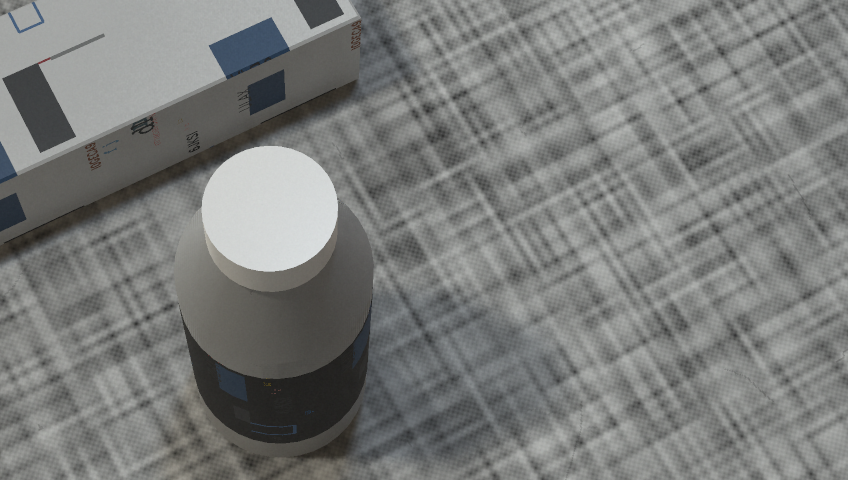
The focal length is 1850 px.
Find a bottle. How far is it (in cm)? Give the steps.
Location: (276, 303)
Endpoints: (178, 301), (371, 301)
Apparent span = 371 - 178 = 193 px
Physical span ≈ 4.6 cm
Depth = focal length * physical span / apparent span = 1850 * 4.6 / 193 = 44.1 cm
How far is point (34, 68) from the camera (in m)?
0.509
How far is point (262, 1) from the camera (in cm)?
52.0
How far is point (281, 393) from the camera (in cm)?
45.6
